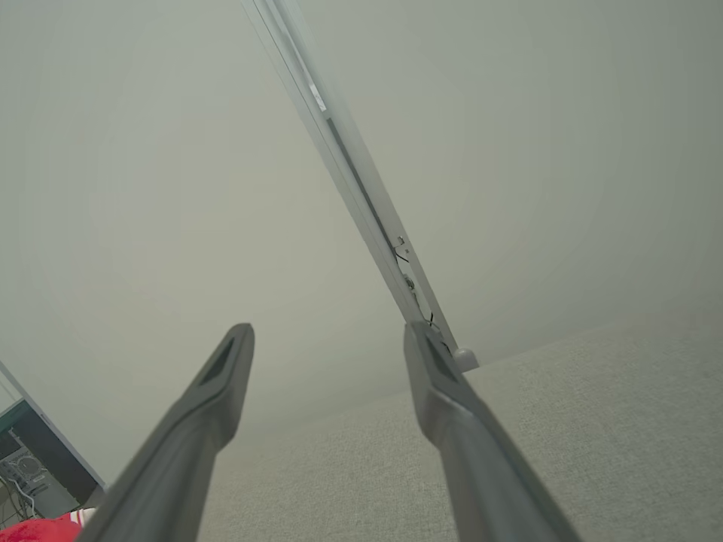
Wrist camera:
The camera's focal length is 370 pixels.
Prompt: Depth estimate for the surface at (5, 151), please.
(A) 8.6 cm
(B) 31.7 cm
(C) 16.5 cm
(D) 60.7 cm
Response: (D) 60.7 cm

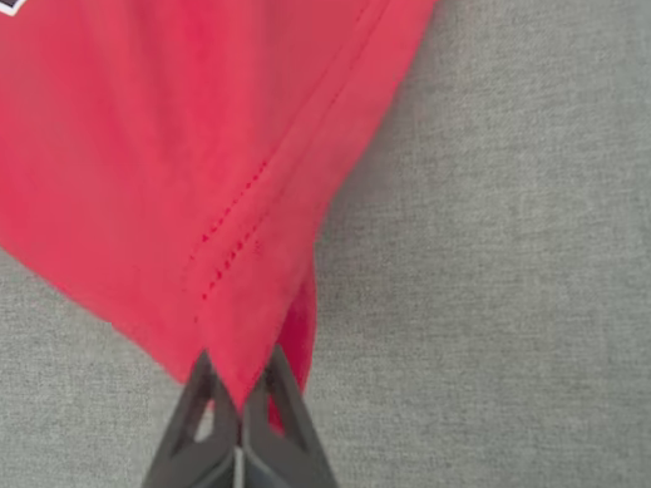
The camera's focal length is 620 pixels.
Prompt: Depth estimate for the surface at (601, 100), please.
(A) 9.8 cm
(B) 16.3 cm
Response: (B) 16.3 cm

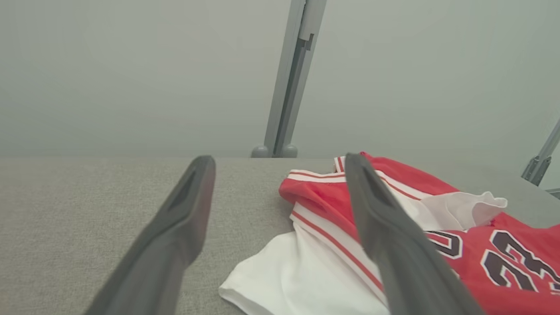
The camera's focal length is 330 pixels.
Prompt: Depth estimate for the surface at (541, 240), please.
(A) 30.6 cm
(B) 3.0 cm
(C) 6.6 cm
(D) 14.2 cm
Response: (A) 30.6 cm

